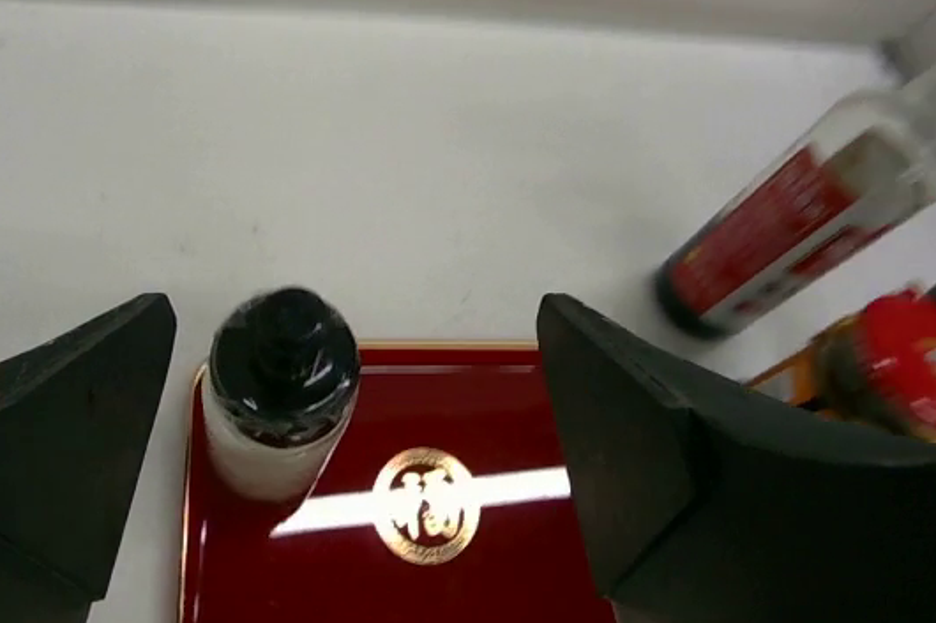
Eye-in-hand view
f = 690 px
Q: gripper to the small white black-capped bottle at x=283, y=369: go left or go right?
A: Left, no doubt.
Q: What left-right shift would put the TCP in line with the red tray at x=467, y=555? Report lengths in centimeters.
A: Maybe 5.2 centimeters right.
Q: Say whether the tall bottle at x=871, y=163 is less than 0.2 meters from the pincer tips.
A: No
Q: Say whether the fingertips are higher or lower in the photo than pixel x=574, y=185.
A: In the photo, the fingertips appear lower than pixel x=574, y=185.
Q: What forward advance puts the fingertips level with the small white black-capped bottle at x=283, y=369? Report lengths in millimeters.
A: Estimated 38 millimeters.
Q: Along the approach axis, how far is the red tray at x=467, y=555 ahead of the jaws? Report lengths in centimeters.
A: Close to 1.2 centimeters.
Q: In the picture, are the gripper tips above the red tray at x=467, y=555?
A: Yes.
